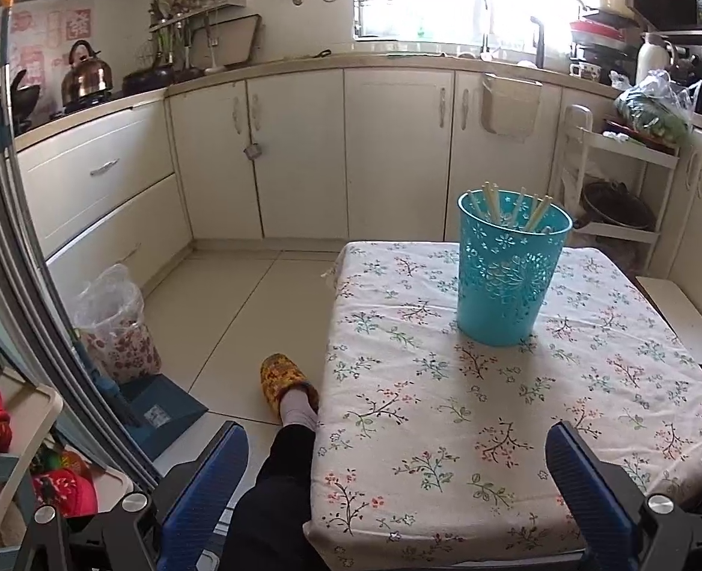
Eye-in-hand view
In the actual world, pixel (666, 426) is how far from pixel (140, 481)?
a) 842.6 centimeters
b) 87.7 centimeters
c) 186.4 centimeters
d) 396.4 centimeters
b
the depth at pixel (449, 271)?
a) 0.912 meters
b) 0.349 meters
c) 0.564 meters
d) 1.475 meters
c
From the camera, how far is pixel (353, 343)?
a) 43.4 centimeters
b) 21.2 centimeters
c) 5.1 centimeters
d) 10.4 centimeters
a
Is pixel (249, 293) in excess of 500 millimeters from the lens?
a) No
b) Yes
b
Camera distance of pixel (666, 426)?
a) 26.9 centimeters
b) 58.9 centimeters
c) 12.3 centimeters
a
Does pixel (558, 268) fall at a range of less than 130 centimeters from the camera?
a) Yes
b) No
a
